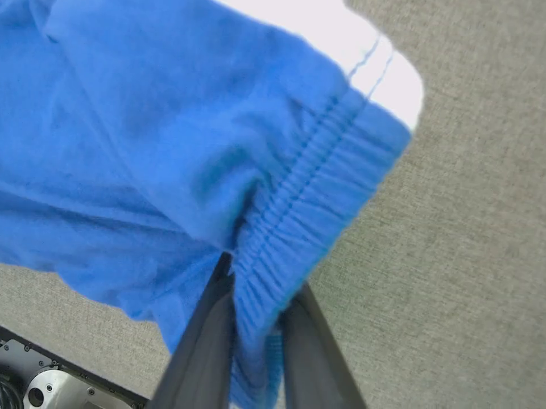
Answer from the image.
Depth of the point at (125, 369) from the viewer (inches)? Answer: Around 5.9 in.
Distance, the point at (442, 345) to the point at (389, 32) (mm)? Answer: Around 150 mm.
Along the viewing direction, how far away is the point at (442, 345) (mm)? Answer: Around 139 mm.
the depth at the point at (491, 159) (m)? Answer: 0.131 m from the camera.
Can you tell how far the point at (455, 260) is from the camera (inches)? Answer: I'd estimate 5.3 in.
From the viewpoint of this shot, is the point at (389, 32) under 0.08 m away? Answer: no
